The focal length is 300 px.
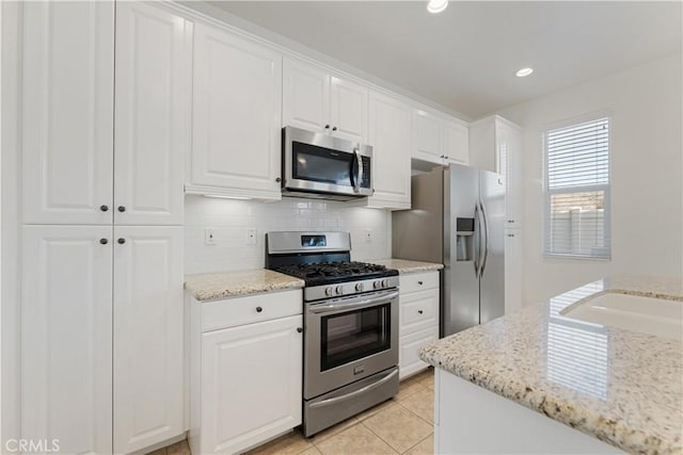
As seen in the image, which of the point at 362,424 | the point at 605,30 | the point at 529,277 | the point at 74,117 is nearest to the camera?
the point at 74,117

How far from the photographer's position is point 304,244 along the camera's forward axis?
2.40 m

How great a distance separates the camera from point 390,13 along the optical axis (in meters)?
2.07

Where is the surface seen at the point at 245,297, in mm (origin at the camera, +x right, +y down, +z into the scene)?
(-499, 368, 1559)

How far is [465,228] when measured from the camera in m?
2.69

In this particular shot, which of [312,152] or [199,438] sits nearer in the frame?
[199,438]

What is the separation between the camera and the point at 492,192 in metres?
2.91

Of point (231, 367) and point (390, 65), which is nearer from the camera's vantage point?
point (231, 367)

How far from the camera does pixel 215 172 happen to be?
1773 millimetres

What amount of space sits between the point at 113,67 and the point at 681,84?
410 centimetres

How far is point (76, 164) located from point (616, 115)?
418 centimetres

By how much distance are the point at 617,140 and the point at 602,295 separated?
2454mm

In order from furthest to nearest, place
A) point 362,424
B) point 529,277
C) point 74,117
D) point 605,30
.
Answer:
point 529,277 → point 605,30 → point 362,424 → point 74,117

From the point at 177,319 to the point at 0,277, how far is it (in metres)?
0.72

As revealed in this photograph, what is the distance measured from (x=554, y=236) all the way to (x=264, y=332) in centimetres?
322

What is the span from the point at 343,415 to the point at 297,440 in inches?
12.0

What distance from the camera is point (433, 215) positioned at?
8.77 feet

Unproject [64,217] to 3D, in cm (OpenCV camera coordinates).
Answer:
(-127, -4, 137)

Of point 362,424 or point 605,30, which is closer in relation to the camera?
point 362,424

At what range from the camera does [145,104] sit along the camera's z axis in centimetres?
154

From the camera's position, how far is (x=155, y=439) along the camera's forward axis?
1.58 meters

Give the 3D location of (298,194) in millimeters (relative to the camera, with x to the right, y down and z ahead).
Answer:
(-329, -251, 2268)

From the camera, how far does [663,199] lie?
8.44ft
